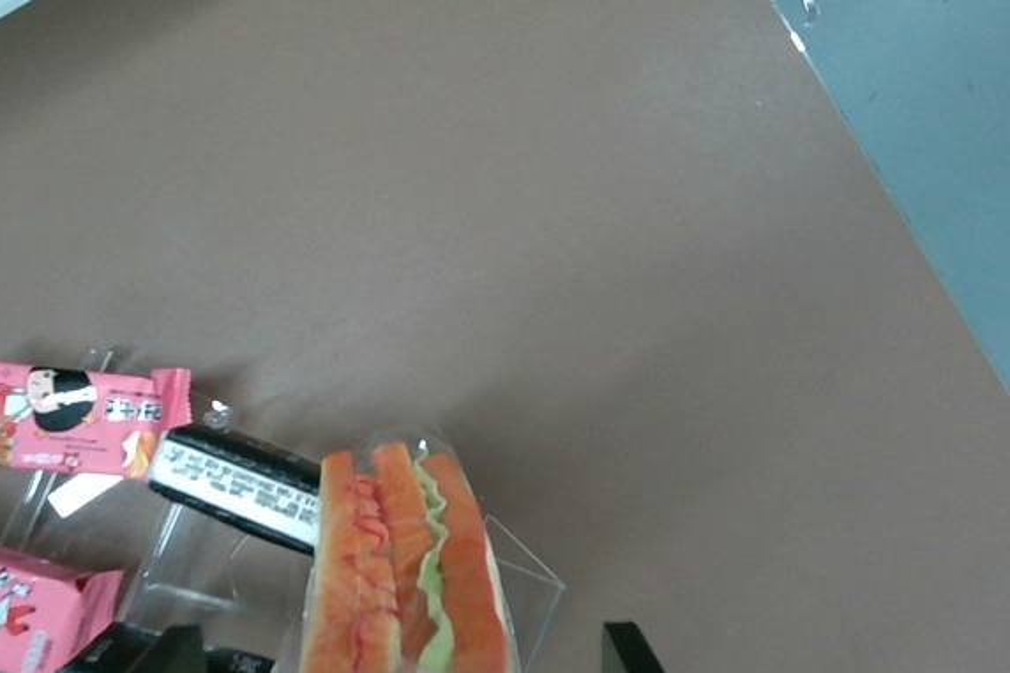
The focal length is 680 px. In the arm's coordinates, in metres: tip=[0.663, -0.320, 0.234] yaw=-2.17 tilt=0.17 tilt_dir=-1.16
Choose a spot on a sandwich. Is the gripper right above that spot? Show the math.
Sandwich: pixel (403, 635)
Spot straight below the gripper: (409, 622)
Offset right in the picture ≈ -0.002 m
Offset up in the picture ≈ -0.003 m
Picture right, in the arm's axes = (cos(yaw), sin(yaw)) = (cos(-2.17), sin(-2.17)) = (-0.564, -0.826)
Picture up, in the arm's axes = (-sin(yaw), cos(yaw)) = (0.826, -0.564)
Move = offset right * picture right + offset up * picture up = -0.002 * (-0.564, -0.826) + (-0.003) * (0.826, -0.564) = (-0.001, 0.003) m
Target = tip + move = (0.663, -0.320) + (-0.001, 0.003) = (0.662, -0.317) m
Length of the move = sqrt((-0.001)^2 + 0.003^2) = 0.003 m
Lined up (within 0.02 m)? 0.003 < 0.02, so yes
